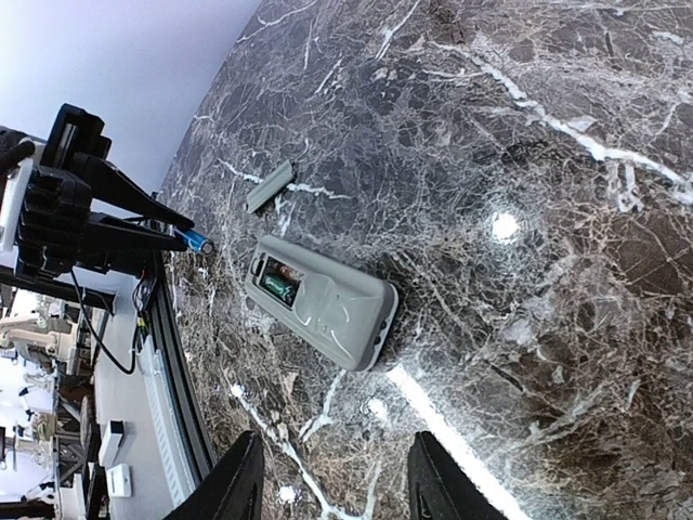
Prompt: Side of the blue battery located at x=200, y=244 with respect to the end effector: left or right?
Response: left

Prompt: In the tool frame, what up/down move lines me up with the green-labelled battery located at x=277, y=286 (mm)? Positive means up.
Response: -27

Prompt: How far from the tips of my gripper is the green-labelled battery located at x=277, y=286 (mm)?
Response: 148

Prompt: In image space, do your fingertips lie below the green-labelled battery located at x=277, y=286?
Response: yes

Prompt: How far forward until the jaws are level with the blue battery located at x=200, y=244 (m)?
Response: 0.127

